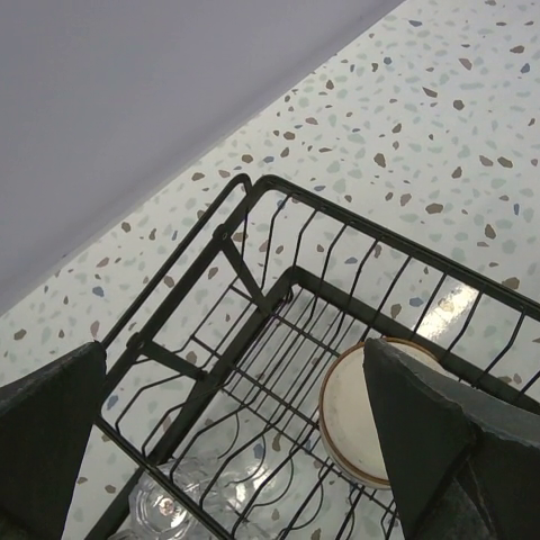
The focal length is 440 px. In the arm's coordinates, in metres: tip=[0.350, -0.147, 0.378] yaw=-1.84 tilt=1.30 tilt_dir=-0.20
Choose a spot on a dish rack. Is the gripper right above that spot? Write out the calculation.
Dish rack: pixel (280, 278)
Going straight down, the gripper lands at: (323, 440)
Error right in the picture ~ -0.032 m
Error up in the picture ~ 0.163 m
Picture right, in the arm's axes = (cos(yaw), sin(yaw)) = (cos(-1.84), sin(-1.84)) = (-0.266, -0.964)
Picture up, in the arm's axes = (-sin(yaw), cos(yaw)) = (0.964, -0.266)
Move = error right * picture right + error up * picture up = -0.032 * (-0.266, -0.964) + 0.163 * (0.964, -0.266) = (0.166, -0.013) m
New position = tip + move = (0.350, -0.147) + (0.166, -0.013) = (0.516, -0.160) m
Length of the move = sqrt(0.166**2 + (-0.013)**2) = 0.167 m
Lined up (within 0.02 m)? 0.167 >= 0.02, so no
